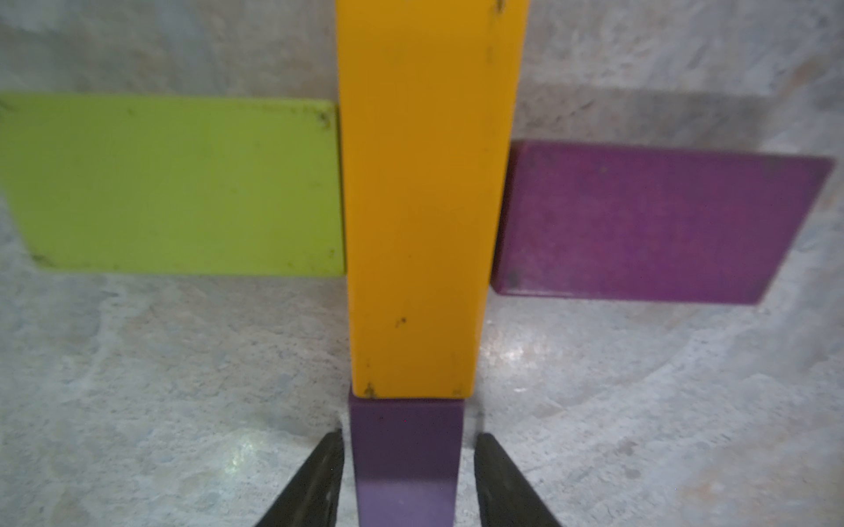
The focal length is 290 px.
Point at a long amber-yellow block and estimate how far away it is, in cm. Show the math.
Position in the image: (424, 204)
Endpoints: (343, 199), (501, 199)
Span in the image = 501 - 343 = 158 px
Physical span ≈ 2.9 cm
Distance = focal length · physical span / span in the image = 290 · 2.9 / 158 = 5.3 cm
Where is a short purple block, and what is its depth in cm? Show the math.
Position in the image: (406, 457)
Endpoints: (353, 458), (459, 466)
Span in the image = √((459 - 353)² + (466 - 458)²) = 106 px
Physical span ≈ 2.8 cm
Distance = focal length · physical span / span in the image = 290 · 2.8 / 106 = 7.7 cm
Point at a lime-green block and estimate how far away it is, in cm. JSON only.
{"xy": [177, 186], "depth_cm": 5.2}
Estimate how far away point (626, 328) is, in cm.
8.1
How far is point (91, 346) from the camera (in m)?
0.080
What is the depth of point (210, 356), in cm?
8.1
